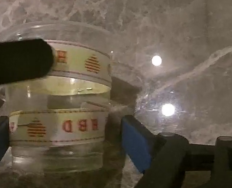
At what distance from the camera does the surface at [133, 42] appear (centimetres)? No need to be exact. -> About 18 cm from the camera.
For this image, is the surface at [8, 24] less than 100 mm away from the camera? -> no
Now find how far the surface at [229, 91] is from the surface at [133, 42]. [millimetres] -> My estimate is 73 mm.
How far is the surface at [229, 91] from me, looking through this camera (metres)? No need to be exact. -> Its depth is about 0.15 m.
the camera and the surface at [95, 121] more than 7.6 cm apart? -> yes
